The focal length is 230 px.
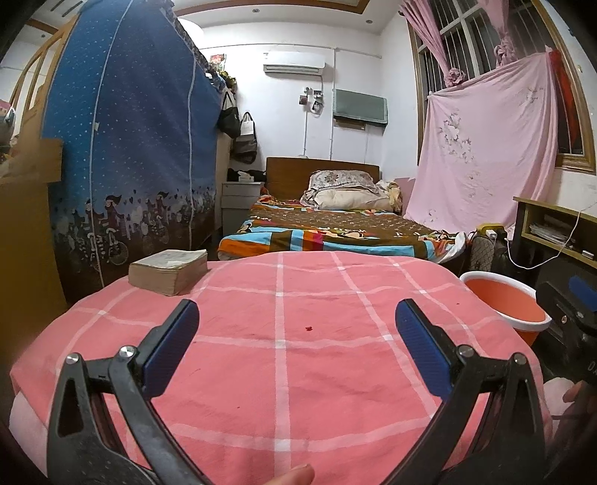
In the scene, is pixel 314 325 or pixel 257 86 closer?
pixel 314 325

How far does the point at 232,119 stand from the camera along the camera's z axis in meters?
1.867

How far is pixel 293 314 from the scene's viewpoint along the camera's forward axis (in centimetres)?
24.2

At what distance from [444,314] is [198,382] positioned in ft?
0.885

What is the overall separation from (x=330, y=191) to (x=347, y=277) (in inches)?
78.13

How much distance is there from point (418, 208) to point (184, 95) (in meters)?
1.983

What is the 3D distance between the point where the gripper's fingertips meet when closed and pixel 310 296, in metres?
0.160

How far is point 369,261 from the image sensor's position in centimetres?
41.3

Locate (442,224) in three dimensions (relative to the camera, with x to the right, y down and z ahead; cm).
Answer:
(112.8, -10.1, 148.4)

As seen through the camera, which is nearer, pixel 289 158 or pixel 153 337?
pixel 153 337

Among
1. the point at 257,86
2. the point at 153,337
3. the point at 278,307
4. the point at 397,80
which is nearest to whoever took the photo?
the point at 153,337

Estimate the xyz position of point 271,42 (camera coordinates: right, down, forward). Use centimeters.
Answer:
(-30.4, -263.6, 225.2)

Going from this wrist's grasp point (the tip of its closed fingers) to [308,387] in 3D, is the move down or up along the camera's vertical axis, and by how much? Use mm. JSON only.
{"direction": "down", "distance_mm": 78}

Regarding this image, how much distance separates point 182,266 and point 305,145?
2658 mm

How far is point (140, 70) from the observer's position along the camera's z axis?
584 mm

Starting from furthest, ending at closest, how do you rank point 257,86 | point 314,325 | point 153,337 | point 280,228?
point 257,86 → point 280,228 → point 314,325 → point 153,337

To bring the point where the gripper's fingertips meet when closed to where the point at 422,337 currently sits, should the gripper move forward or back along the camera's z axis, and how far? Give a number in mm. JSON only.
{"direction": "back", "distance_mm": 51}

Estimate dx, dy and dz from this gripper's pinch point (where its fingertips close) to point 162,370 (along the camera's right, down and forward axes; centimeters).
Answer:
(-4.9, 1.5, -6.6)

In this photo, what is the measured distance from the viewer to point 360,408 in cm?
12.3

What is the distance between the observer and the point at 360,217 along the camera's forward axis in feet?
5.910

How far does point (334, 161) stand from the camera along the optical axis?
2.648 meters

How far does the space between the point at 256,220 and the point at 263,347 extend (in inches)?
42.87

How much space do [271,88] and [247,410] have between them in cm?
307.9

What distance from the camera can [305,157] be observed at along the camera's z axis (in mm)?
2689

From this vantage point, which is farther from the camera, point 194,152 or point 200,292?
point 194,152

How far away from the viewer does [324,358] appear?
6.96 inches

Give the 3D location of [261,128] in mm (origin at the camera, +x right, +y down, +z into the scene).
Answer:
(-408, -1338, 2576)
